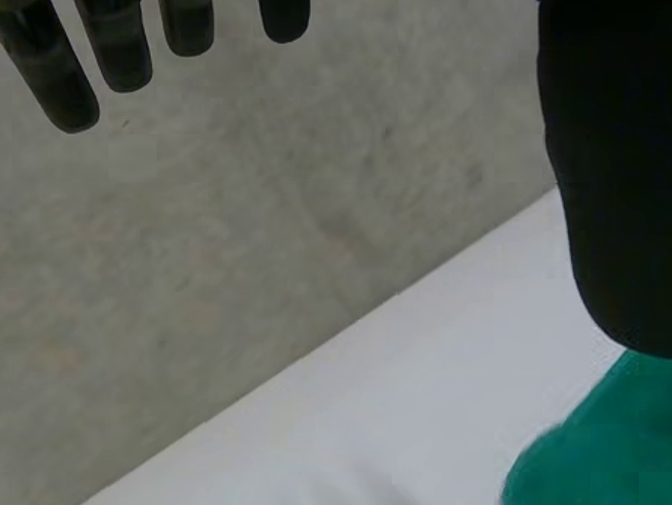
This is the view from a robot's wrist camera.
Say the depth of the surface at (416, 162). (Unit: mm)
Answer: 712
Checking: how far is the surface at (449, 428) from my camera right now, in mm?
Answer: 378
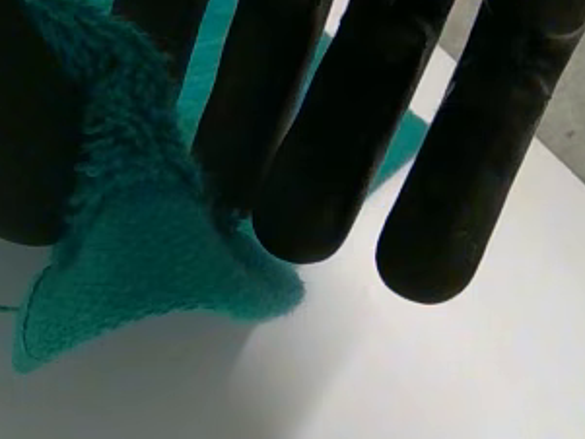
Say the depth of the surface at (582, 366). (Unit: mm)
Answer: 355
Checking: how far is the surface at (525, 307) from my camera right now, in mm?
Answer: 360
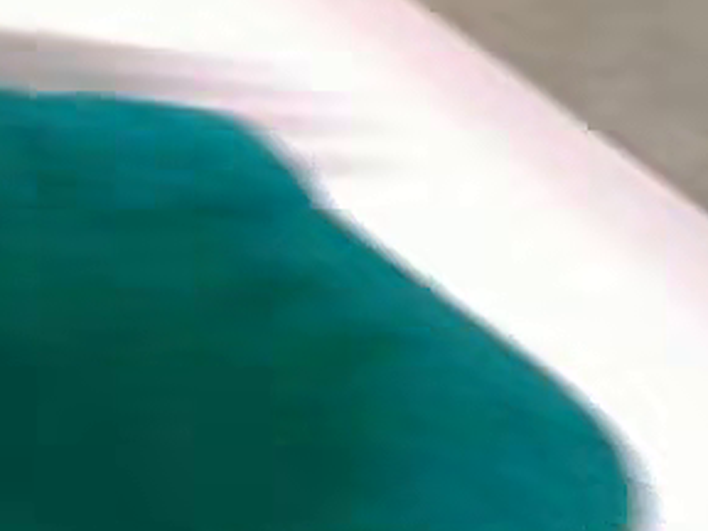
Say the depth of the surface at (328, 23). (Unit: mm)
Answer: 577
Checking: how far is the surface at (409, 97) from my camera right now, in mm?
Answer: 533
